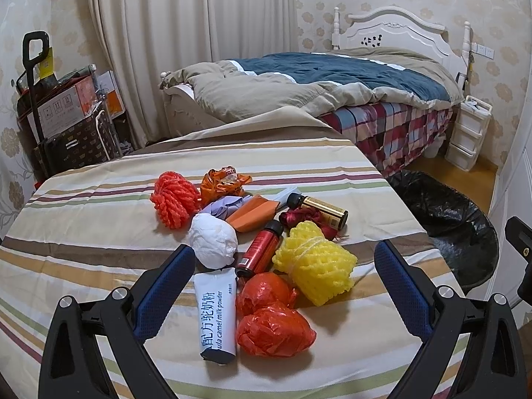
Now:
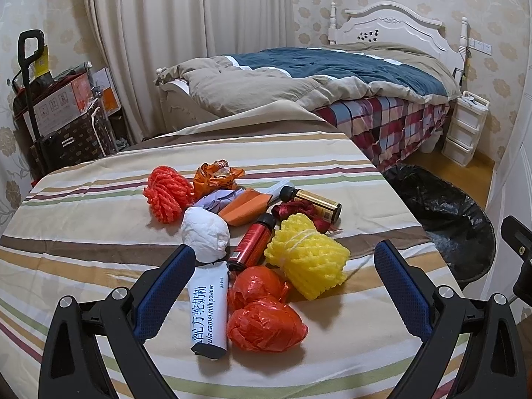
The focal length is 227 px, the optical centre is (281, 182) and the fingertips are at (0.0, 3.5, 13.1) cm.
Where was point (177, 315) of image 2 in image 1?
[185, 321]
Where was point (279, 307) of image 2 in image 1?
[288, 313]
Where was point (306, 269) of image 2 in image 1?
[314, 276]
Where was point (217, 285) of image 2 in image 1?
[226, 291]
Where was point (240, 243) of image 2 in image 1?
[249, 250]
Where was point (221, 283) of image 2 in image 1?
[229, 289]
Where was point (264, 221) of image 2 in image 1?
[272, 228]
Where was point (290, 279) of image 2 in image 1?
[298, 286]
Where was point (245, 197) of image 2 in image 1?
[253, 203]
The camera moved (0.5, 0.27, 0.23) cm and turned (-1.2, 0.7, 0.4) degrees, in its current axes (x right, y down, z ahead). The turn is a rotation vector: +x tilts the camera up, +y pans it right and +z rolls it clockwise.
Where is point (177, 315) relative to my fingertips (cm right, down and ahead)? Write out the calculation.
Same point in image 1: (185, 321)
Lens distortion: too large to triangulate
Depth ≈ 15.5 cm
Right of the camera ≈ -9.0 cm
Down from the camera ≈ 11.5 cm
Offset = (right, down, depth) − fingertips = (-9.0, 11.5, 15.5) − (0.0, 3.5, 13.1) = (-9.0, 8.0, 2.4) cm
Is that point where the fingertips would close? no
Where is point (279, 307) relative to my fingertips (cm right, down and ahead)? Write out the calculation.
Same point in image 1: (288, 313)
Lens distortion: too large to triangulate
Depth ≈ 13.9 cm
Right of the camera ≈ -0.1 cm
Down from the camera ≈ 8.6 cm
Offset = (right, down, depth) − fingertips = (-0.1, 8.6, 13.9) − (0.0, 3.5, 13.1) = (-0.1, 5.1, 0.8) cm
Is that point where the fingertips would close? no
